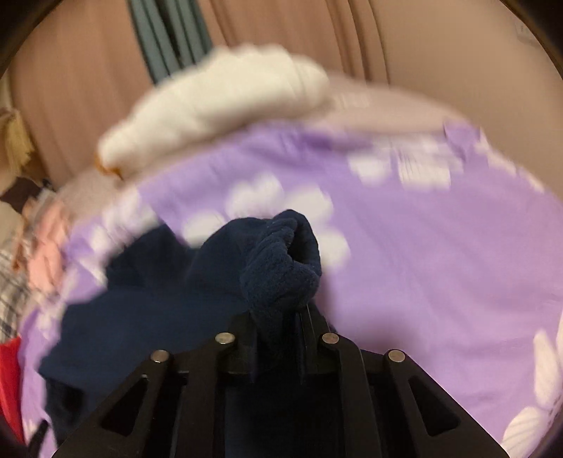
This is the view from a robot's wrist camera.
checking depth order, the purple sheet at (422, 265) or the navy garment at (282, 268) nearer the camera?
The navy garment.
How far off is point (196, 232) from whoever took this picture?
Approx. 30.3 cm.
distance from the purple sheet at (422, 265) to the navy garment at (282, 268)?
Approx. 15.4 cm.
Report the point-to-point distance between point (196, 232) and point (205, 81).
Approx. 29.8 cm.
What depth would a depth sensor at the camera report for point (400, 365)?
Approx. 6.0 cm.
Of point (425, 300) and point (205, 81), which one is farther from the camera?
Point (205, 81).
